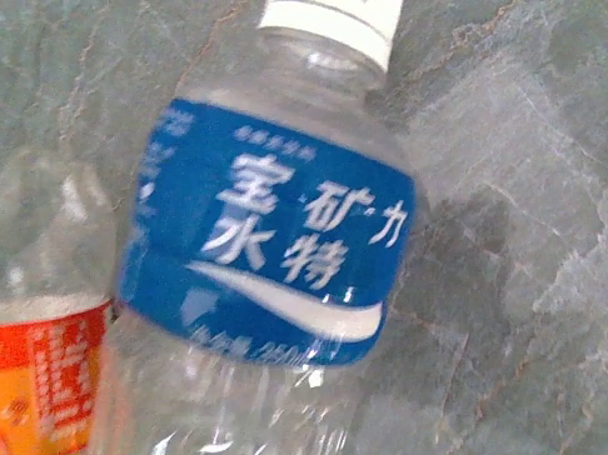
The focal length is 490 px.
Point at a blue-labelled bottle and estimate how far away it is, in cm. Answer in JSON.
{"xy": [274, 203], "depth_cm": 9.3}
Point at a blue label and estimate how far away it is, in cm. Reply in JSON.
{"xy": [272, 230], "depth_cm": 9.3}
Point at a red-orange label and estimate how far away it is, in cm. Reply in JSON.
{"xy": [19, 381], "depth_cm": 12.6}
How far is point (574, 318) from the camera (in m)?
0.140
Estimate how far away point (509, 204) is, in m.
0.140
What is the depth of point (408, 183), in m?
0.117
